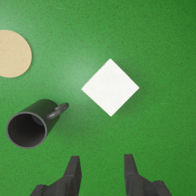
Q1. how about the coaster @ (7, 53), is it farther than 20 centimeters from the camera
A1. Yes.

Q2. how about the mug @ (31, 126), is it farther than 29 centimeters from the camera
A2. Yes.

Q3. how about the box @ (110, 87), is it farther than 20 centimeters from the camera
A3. Yes.

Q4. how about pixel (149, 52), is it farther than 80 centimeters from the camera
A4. No.

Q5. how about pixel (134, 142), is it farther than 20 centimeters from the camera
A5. Yes.

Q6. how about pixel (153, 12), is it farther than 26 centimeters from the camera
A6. Yes.

